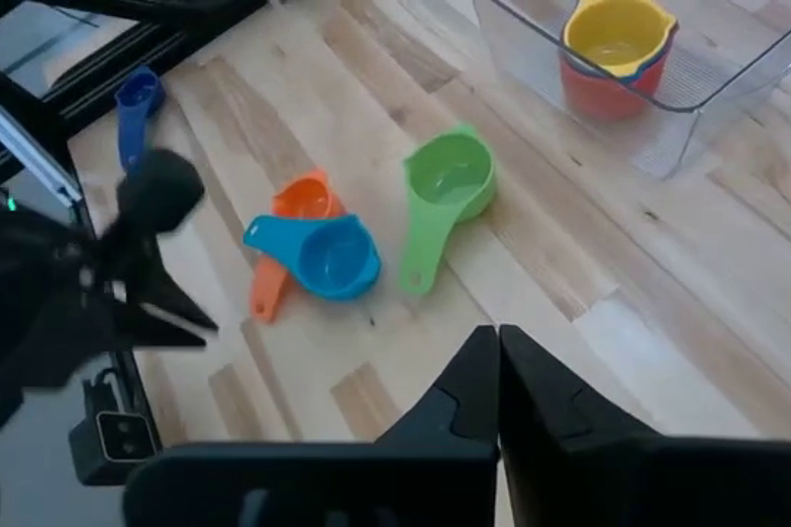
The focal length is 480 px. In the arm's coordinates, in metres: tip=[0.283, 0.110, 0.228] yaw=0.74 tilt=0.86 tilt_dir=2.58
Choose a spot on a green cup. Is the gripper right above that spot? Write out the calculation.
Green cup: pixel (450, 167)
Going straight down, the gripper lands at: (570, 447)
Offset right in the image ≈ -0.075 m
Offset up in the image ≈ 0.228 m
Image right, in the arm's axes = (cos(yaw), sin(yaw)) = (cos(0.74), sin(0.74)) = (0.738, 0.674)
Image up, in the arm's axes = (-sin(yaw), cos(yaw)) = (-0.674, 0.738)
Move = offset right × image right + offset up × image up = -0.075 × (0.738, 0.674) + 0.228 × (-0.674, 0.738) = (-0.209, 0.118) m
Goal = tip + move = (0.283, 0.110) + (-0.209, 0.118) = (0.074, 0.228) m
Length of the move = √((-0.209)² + 0.118²) = 0.240 m
Lined up (within 0.02 m)? 0.240 ≥ 0.02, so no
